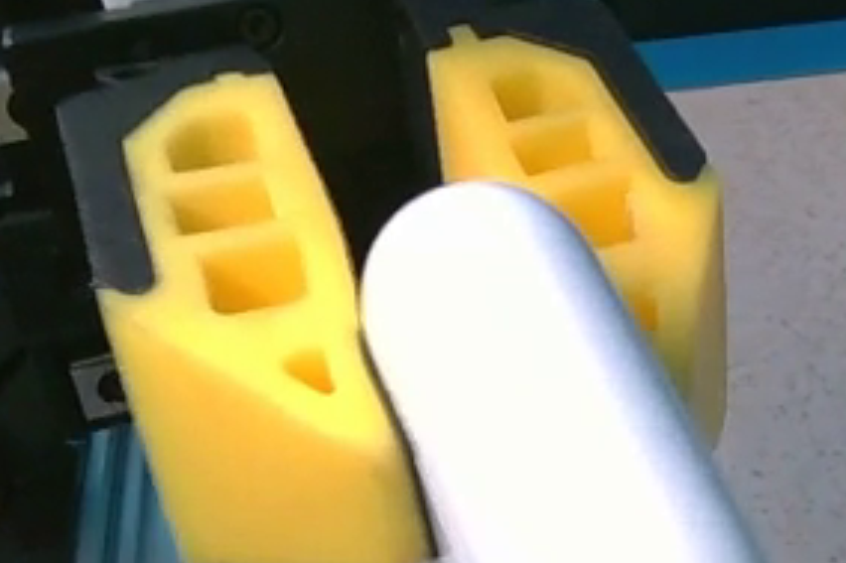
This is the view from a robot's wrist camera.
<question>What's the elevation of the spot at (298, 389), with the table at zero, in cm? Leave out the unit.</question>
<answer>33.6</answer>
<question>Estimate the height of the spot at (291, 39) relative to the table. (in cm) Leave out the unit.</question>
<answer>33.4</answer>
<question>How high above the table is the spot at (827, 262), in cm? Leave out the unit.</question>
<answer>0.0</answer>
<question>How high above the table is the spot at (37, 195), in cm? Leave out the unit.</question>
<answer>31.7</answer>
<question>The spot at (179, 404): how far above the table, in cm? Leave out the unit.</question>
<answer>33.2</answer>
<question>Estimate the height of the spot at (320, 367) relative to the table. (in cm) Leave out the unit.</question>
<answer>33.6</answer>
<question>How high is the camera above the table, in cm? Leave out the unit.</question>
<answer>41.5</answer>
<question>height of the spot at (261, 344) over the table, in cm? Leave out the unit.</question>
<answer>33.7</answer>
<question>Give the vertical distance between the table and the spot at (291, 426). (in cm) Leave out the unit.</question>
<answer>33.4</answer>
